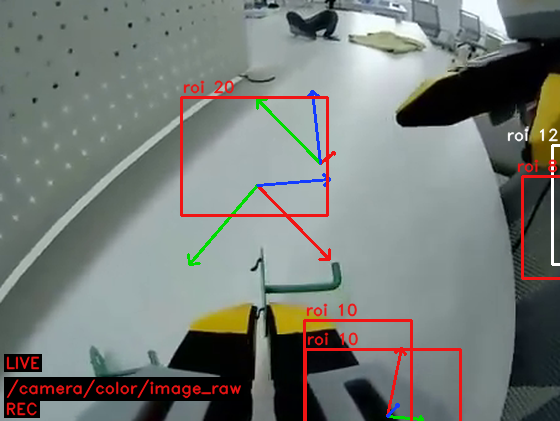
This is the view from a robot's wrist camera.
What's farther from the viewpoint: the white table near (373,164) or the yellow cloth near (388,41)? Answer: The yellow cloth.
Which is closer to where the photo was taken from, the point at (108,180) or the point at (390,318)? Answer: The point at (390,318).
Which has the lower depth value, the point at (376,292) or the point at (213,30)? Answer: The point at (376,292).
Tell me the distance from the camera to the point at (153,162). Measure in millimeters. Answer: 271mm.
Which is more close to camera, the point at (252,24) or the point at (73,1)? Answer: The point at (73,1).
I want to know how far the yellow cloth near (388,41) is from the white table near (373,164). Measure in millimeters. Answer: 657mm.
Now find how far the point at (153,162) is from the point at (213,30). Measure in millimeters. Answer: 223mm.
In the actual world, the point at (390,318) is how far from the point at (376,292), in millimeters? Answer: 22mm.
